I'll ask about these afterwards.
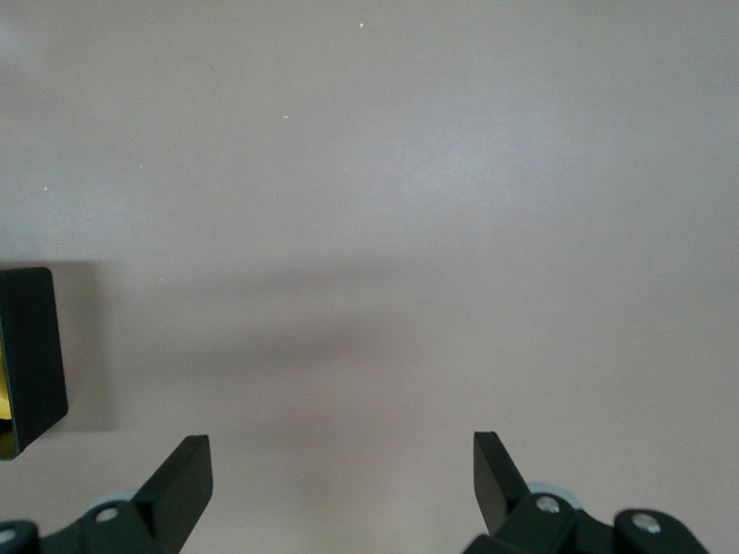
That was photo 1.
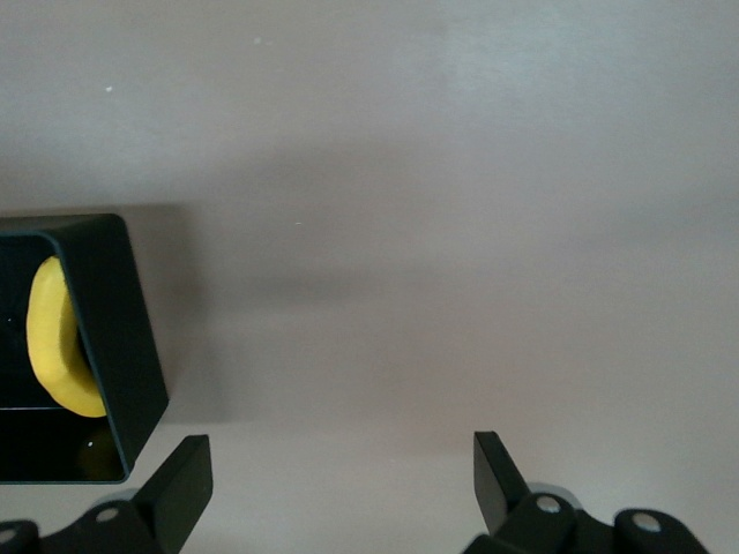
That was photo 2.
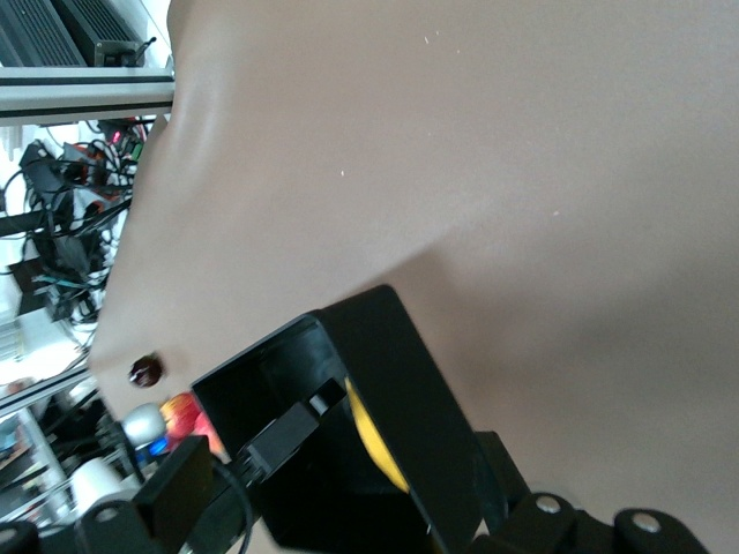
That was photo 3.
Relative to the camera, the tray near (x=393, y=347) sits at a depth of 39.0 cm.
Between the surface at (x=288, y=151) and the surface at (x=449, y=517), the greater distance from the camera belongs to the surface at (x=288, y=151).
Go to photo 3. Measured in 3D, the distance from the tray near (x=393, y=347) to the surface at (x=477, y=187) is 15.3 cm.
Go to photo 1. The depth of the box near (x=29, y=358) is 58.0 cm.
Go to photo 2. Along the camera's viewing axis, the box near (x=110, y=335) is 38.8 cm out.
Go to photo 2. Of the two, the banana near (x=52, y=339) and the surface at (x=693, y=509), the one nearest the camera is the banana near (x=52, y=339).
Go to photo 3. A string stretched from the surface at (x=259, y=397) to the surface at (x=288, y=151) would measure 33.4 cm.
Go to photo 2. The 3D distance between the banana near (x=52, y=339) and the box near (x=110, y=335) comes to 10.0 cm.
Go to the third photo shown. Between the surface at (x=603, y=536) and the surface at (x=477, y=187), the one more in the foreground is the surface at (x=603, y=536).
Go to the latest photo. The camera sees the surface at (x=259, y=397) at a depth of 60.3 cm.
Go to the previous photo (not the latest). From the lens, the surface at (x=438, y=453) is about 50.3 cm away.
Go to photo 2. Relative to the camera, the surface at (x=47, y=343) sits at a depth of 43.6 cm.
